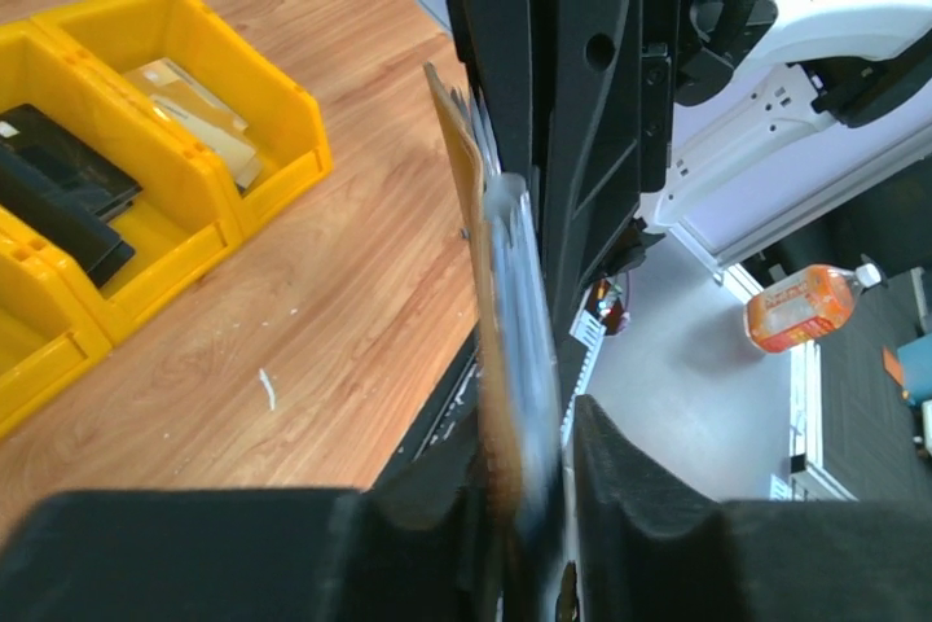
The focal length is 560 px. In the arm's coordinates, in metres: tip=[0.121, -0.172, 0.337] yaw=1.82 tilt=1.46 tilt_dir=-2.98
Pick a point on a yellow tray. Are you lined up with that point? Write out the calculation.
Yellow tray: pixel (56, 346)
Going straight down, the gripper lands at: (256, 548)
Gap right in the picture: about -0.145 m
Gap up in the picture: about 0.087 m
Picture right, in the arm's axes = (cos(yaw), sin(yaw)) = (cos(1.82), sin(1.82)) = (-0.247, 0.969)
Picture up, in the arm's axes = (-sin(yaw), cos(yaw)) = (-0.969, -0.247)
Move = gap right * picture right + gap up * picture up = -0.145 * (-0.247, 0.969) + 0.087 * (-0.969, -0.247) = (-0.048, -0.162) m
Target = tip + move = (0.121, -0.172) + (-0.048, -0.162) = (0.073, -0.334) m
Length of the move = sqrt((-0.048)^2 + (-0.162)^2) = 0.169 m
Lined up (within 0.02 m)? 0.169 >= 0.02, so no
